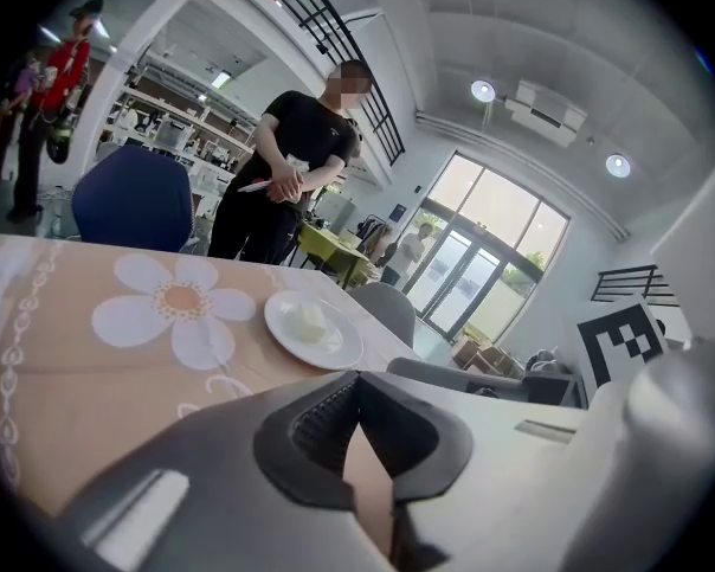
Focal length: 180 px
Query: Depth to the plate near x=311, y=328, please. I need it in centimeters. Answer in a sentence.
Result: The distance between the camera and the plate near x=311, y=328 comes out to 23 cm.
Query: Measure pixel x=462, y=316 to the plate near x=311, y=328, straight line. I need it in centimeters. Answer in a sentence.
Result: Going straight from pixel x=462, y=316 to the plate near x=311, y=328 covers 428 cm.
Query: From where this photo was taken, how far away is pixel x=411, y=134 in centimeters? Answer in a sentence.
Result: Seen from the camera, pixel x=411, y=134 lies at a depth of 382 cm.
